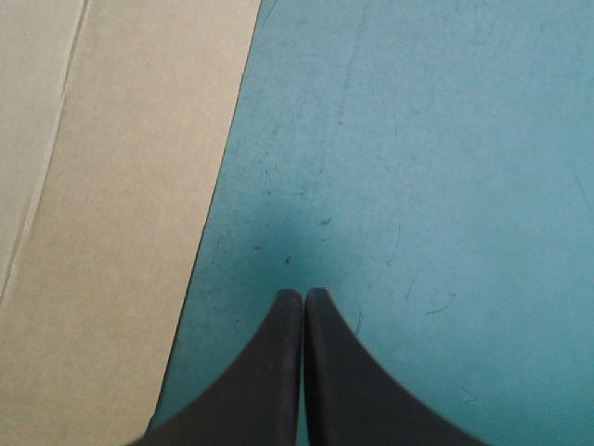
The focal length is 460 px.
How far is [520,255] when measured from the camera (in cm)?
28.2

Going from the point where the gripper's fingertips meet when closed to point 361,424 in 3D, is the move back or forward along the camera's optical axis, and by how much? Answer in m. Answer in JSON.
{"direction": "back", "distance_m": 0.059}

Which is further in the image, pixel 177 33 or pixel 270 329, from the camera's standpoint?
pixel 177 33

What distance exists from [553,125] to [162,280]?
255mm

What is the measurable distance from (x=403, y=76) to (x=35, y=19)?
22.1cm

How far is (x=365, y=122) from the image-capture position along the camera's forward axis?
28.1 cm

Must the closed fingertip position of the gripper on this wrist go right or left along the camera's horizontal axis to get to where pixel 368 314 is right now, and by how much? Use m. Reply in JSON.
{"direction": "right", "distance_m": 0.042}

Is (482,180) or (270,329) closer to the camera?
(270,329)

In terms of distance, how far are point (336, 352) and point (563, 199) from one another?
254 mm

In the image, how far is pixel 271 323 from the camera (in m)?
0.098

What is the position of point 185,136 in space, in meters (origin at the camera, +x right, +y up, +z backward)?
(-0.066, 0.039, -0.274)

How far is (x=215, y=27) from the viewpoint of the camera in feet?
0.915

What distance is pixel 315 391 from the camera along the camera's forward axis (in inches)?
3.38

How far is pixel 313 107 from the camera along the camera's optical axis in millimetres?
280

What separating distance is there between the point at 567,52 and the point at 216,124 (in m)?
0.222

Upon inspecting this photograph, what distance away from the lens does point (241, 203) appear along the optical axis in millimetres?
275

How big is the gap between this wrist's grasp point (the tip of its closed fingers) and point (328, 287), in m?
0.155

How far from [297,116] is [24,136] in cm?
15.9

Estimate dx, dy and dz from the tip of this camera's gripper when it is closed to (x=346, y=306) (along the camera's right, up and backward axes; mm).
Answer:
(29, -31, -153)

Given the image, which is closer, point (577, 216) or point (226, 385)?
point (226, 385)

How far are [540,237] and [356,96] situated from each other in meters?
0.142

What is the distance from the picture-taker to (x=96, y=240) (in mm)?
268

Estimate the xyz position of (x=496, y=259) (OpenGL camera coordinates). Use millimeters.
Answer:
(122, -36, -281)

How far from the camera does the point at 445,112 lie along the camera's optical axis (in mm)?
283

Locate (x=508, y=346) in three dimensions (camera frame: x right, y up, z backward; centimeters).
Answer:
(12.8, -8.7, -27.9)
